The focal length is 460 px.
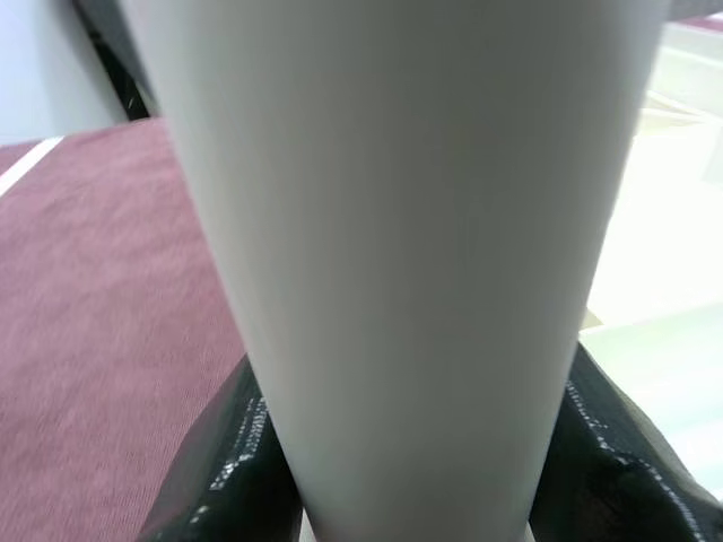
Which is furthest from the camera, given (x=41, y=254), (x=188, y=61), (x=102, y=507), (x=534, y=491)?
(x=41, y=254)

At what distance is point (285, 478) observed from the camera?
6.3cm

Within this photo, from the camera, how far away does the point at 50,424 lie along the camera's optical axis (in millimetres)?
227

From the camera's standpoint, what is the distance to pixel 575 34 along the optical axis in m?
0.038

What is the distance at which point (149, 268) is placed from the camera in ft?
1.023

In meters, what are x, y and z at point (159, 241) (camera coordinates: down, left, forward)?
(-0.021, 0.151, 0.339)

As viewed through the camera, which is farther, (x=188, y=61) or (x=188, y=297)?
(x=188, y=297)

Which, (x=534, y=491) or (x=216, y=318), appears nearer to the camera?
(x=534, y=491)

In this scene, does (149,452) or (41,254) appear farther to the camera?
(41,254)

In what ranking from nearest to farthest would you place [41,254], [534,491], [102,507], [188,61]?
[188,61] < [534,491] < [102,507] < [41,254]

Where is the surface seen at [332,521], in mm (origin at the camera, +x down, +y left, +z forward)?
(35, 4, 64)

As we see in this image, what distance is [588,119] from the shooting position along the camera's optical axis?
1.68 inches

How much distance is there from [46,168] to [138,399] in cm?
39.5

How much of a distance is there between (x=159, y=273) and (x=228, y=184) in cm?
28.4

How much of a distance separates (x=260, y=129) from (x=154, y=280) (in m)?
0.288

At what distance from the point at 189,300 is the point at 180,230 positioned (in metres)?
0.091

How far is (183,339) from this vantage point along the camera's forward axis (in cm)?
25.5

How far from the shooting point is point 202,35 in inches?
1.58

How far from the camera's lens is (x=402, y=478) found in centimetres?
5.5

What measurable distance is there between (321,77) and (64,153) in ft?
2.004

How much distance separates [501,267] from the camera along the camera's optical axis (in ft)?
0.160

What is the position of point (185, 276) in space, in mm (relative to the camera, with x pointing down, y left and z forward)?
(4, 115, 298)

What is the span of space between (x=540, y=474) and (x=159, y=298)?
0.268 metres
